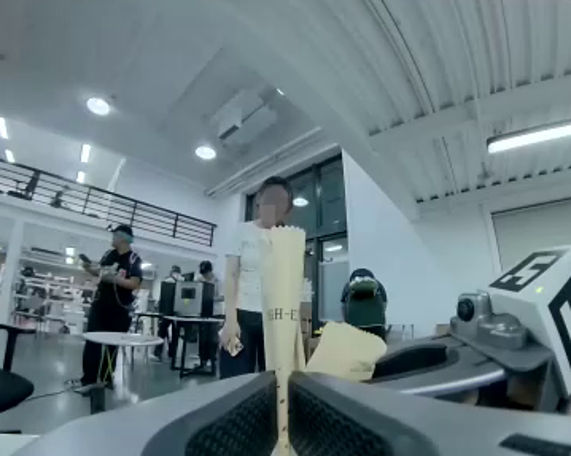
Does the surface at 393,221 lie beyond 3 m of the camera?
Answer:
yes
How far from the surface at 323,50 is the surface at 393,221 in m? Number only.
Answer:
3.03
how far away is the surface at 166,148 from the camera in this shot
Use m. Number only.
Answer:
6.20
Find the distance between the surface at 77,228 and the camera. Use m. Number only.
Answer:
4.39
which is nearer, the surface at 323,50 or the surface at 80,162
Answer:
surface at 323,50
Guess how far the surface at 260,99 is from the lens. Use m. Number only.
Answer:
4.91
Estimate how far from the lens the surface at 118,80 is. Use m. Number only.
Answer:
4.21
For the log: distance between the surface at 80,162 and the surface at 118,80 in m? Number only.
Answer:
2.68
